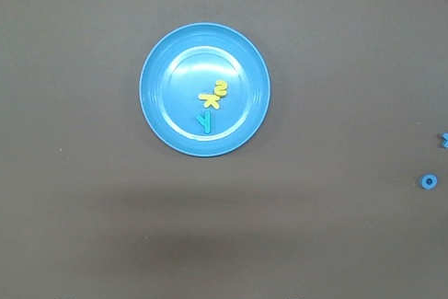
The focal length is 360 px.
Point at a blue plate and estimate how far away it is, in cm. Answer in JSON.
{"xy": [174, 120], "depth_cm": 56.2}
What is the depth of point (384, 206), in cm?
59.5
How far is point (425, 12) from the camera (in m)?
0.541
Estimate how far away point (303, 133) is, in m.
0.574
